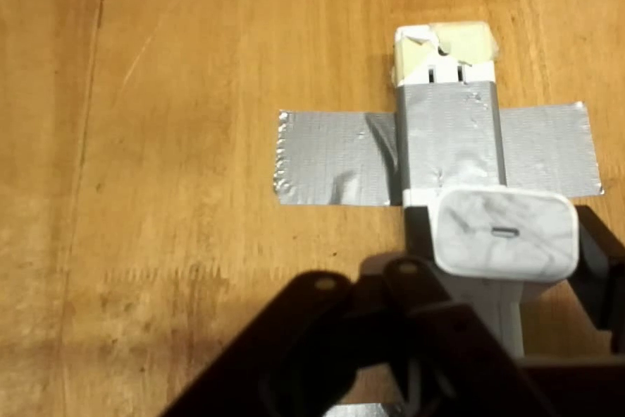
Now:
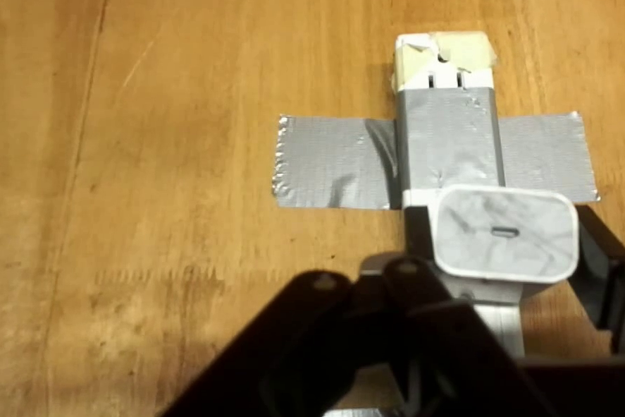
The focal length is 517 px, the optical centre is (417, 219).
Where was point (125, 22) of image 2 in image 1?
[123, 16]
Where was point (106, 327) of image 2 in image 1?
[116, 325]
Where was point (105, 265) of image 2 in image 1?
[113, 264]
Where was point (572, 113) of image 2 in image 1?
[577, 104]
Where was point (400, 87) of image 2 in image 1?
[400, 82]
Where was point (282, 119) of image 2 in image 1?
[282, 115]
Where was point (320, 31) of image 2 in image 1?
[319, 21]
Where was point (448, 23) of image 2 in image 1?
[449, 10]
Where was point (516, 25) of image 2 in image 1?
[520, 10]
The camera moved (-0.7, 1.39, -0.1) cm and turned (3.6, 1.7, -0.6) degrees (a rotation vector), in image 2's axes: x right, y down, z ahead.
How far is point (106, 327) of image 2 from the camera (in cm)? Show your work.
Match in image 1: (116, 325)
Lens distortion: small
With the camera's turn undone = (116, 325) rotated by (-3.6, -1.7, 0.6) degrees = (89, 358)
Parallax in y = 358 - 327 = 31 px
Pixels from centre = 358 - 219 = 139 px
Depth = (focal length × move down - pixels from centre × move ahead) / parallax = (517 × 1.39 - 139 × (-0.1)) / 31 = (718.63 - (-13.9)) / 31 = 732.53 / 31 = 23.6 cm
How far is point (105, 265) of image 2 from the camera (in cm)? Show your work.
Match in image 1: (113, 264)
Lens distortion: small
With the camera's turn undone = (113, 264) rotated by (-3.6, -1.7, 0.6) degrees = (89, 295)
Parallax in y = 295 - 265 = 30 px
Pixels from centre = 295 - 219 = 76 px
Depth = (focal length × move down - pixels from centre × move ahead) / parallax = (517 × 1.39 - 76 × (-0.1)) / 30 = (718.63 - (-7.6)) / 30 = 726.23 / 30 = 24.2 cm
